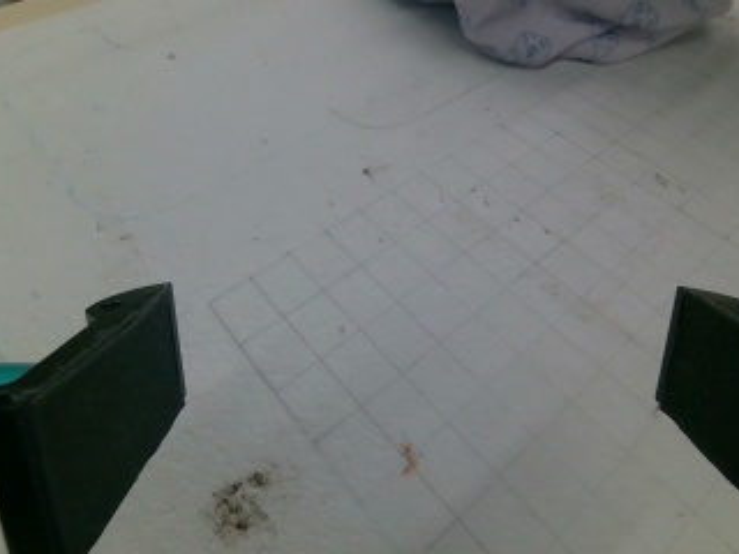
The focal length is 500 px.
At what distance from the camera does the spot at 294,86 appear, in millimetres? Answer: Approx. 284 millimetres
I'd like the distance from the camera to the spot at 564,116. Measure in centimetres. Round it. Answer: Approx. 27 centimetres
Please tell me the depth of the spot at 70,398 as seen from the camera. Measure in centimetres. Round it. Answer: Approx. 6 centimetres
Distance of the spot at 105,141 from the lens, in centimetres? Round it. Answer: Approx. 25 centimetres
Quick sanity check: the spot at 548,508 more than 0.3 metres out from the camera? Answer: No
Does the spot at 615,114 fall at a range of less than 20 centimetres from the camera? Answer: No
